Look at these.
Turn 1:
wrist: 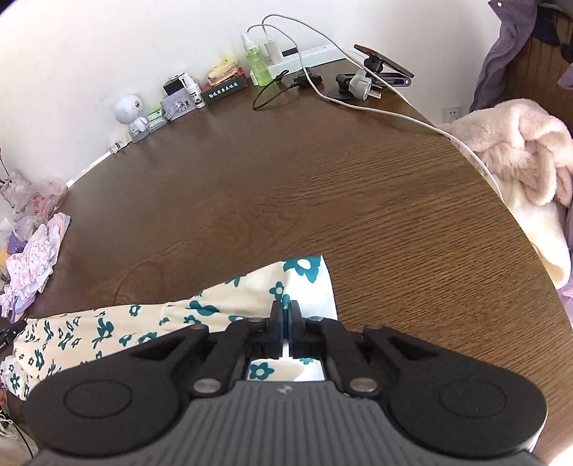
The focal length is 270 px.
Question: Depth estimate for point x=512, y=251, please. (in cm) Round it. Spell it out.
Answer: Fourteen centimetres

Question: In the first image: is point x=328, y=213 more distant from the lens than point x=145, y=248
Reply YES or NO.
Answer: NO

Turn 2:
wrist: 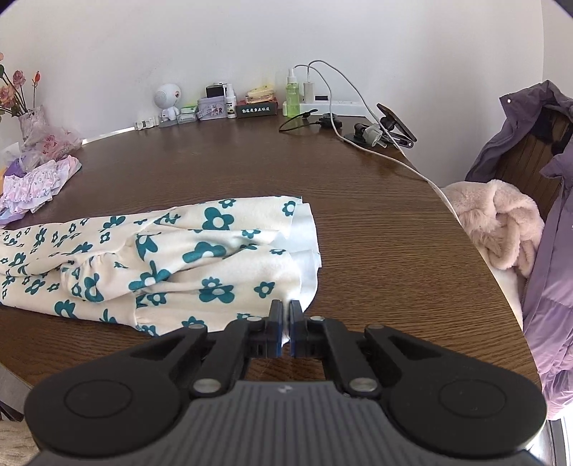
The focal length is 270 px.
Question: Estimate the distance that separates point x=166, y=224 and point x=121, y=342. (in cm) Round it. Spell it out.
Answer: Ten centimetres

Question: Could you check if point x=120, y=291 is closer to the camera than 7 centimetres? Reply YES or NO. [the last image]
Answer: NO

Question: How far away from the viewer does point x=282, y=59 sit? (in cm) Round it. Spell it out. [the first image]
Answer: Forty-eight centimetres

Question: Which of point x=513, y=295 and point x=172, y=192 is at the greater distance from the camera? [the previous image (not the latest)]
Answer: Point x=172, y=192

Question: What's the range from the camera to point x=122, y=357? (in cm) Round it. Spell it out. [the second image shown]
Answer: Six centimetres

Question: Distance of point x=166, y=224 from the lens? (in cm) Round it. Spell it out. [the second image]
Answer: Twenty-one centimetres

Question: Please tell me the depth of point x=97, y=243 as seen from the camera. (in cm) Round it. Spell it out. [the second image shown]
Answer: Twenty centimetres

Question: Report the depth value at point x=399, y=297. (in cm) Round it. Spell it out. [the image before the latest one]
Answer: Fifteen centimetres

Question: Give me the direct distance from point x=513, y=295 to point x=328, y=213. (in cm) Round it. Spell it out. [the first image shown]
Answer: Sixteen centimetres

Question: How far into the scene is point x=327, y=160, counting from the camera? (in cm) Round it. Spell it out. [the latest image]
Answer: Thirty-seven centimetres

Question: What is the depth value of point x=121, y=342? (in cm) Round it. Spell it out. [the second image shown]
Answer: Sixteen centimetres

